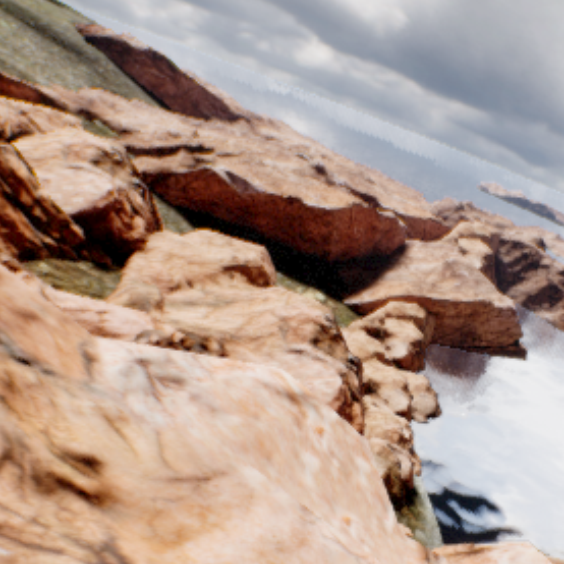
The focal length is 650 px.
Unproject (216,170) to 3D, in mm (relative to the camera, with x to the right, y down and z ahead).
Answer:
(-6360, -11607, 78358)

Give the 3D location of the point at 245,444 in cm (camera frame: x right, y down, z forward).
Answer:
(-66, 317, 1256)

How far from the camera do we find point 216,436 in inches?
478

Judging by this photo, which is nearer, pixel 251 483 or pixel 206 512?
pixel 206 512

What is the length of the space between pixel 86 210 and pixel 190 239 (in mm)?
12679

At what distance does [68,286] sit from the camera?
48.9 meters

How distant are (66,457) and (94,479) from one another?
1.57ft

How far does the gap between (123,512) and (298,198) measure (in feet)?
246

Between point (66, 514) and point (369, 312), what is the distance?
239ft

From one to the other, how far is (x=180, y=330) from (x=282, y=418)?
32.4 m

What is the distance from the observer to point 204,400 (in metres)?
13.1

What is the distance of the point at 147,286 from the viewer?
51.4m

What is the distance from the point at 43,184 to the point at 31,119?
14873mm

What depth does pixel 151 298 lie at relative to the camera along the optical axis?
48181mm

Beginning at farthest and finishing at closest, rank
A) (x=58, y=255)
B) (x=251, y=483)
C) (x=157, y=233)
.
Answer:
(x=157, y=233) > (x=58, y=255) > (x=251, y=483)

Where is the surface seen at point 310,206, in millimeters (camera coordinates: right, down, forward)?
(4088, -8599, 83233)

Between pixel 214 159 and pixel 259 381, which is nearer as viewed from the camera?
pixel 259 381

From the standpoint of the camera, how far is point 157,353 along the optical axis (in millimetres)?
13617

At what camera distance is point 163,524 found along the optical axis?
9.03 meters

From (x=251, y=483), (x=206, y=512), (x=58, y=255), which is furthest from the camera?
(x=58, y=255)

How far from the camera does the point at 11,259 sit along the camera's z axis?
44.7 meters

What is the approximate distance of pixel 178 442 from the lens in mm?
11222

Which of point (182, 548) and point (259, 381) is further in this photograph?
point (259, 381)
